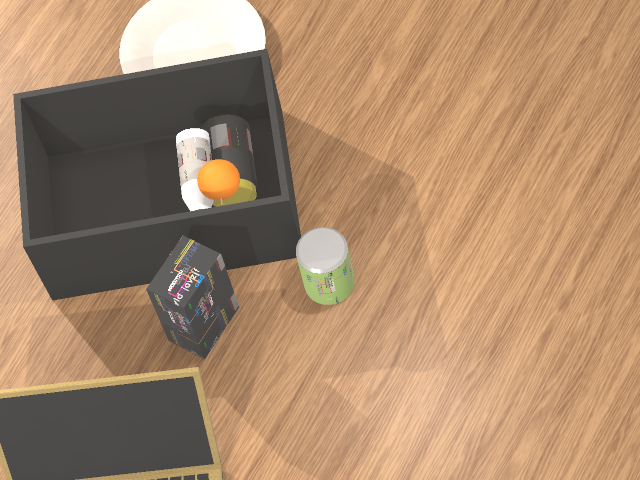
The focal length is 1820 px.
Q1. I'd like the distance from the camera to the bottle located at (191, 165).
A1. Approximately 2.7 m.

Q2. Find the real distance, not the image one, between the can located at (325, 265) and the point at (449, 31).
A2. Approximately 0.5 m.

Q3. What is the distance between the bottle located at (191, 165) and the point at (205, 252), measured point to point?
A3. Approximately 0.2 m.

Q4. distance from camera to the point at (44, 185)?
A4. Approximately 2.7 m.

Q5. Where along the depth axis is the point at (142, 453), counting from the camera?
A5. Approximately 2.5 m.

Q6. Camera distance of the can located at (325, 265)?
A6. Approximately 2.6 m.

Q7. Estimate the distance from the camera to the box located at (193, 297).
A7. Approximately 2.5 m.

